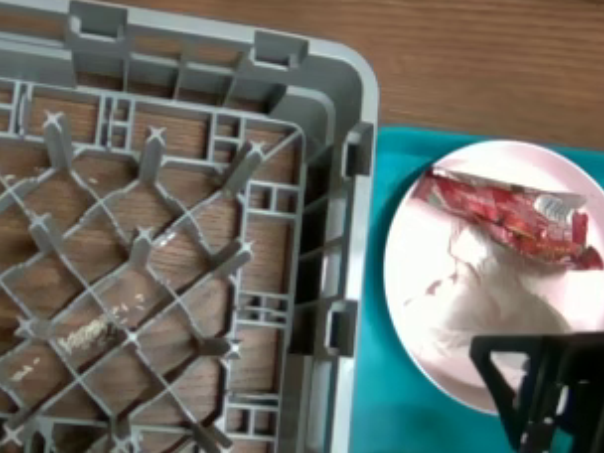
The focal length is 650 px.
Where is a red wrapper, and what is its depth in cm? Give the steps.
Pixel: (529, 219)
Edge pixels: (505, 244), (516, 185)
Apparent size = sqrt((516 - 505)^2 + (244 - 185)^2) = 60 px
Actual size: about 4.0 cm
Depth = focal length * actual size / apparent size = 650 * 4.0 / 60 = 43.3 cm
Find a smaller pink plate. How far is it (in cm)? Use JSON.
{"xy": [593, 295], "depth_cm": 45.3}
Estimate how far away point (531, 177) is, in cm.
44.5
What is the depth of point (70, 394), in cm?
39.0
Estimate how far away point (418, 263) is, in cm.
43.5
